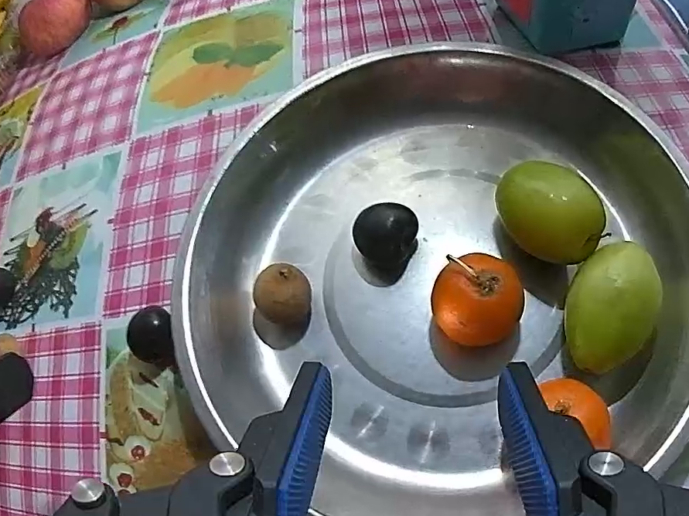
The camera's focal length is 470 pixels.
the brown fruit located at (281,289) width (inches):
1.0
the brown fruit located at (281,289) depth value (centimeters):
19.1
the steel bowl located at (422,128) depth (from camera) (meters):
0.244
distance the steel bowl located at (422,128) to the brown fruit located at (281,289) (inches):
4.5
